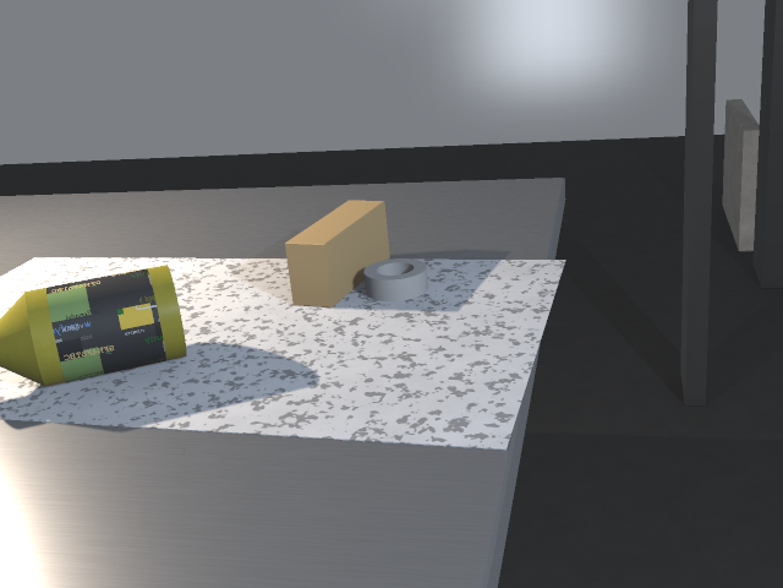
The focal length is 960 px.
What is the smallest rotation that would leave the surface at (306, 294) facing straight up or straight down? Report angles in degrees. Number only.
90
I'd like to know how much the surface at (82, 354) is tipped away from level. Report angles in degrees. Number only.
81
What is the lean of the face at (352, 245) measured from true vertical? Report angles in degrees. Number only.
0
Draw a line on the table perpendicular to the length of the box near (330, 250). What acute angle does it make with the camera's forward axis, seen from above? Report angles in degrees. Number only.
68
